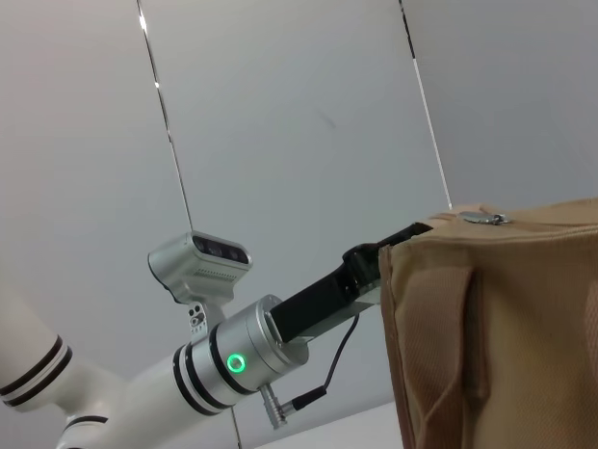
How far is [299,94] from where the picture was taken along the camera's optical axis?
85.5 cm

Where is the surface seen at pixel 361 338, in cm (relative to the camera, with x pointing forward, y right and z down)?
(84.1, 9.0, 16.5)

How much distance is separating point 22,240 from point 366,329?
1.562ft

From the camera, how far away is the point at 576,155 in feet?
2.170

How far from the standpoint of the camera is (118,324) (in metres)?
0.767

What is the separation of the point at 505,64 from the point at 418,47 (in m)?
0.189

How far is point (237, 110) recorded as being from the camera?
83.2 cm

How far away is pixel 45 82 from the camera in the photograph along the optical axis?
778 mm

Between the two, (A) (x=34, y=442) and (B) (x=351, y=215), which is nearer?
(A) (x=34, y=442)

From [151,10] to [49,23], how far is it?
134 millimetres

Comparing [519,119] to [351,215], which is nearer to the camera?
[519,119]

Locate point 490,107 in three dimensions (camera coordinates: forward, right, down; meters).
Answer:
(0.774, 0.254, -0.155)

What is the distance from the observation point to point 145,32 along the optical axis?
2.671 feet

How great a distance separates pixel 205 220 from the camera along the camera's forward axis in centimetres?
80.6

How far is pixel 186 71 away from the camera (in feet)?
2.690

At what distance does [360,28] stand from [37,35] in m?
0.453

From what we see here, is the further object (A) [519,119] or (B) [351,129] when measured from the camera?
(B) [351,129]

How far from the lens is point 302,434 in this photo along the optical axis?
80.1cm

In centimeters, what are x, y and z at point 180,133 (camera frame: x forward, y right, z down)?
(81.0, -16.4, -12.6)

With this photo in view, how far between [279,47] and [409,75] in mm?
204

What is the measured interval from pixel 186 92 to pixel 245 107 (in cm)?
8.3
